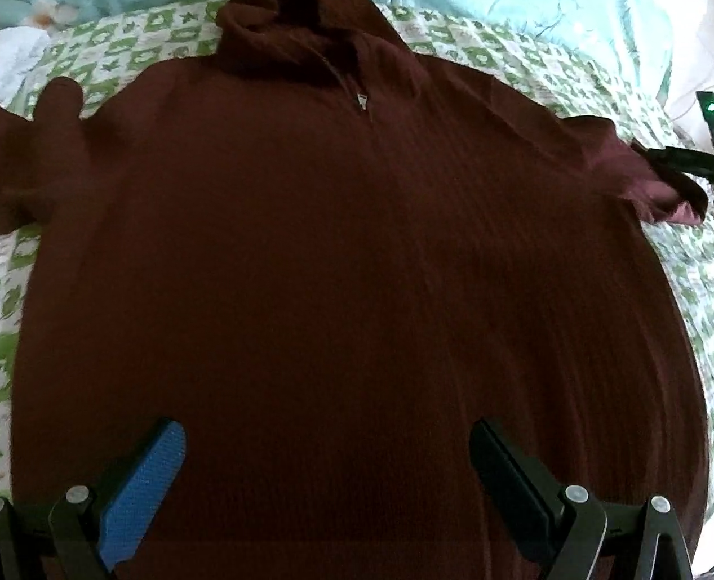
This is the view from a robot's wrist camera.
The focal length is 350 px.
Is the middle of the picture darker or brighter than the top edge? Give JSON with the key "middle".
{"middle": "darker"}
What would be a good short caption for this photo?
Dark brown sweater spread out flat
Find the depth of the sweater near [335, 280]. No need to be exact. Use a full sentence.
The depth of the sweater near [335, 280] is 200 mm.
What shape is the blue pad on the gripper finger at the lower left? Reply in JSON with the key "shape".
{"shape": "long, slanted strip"}
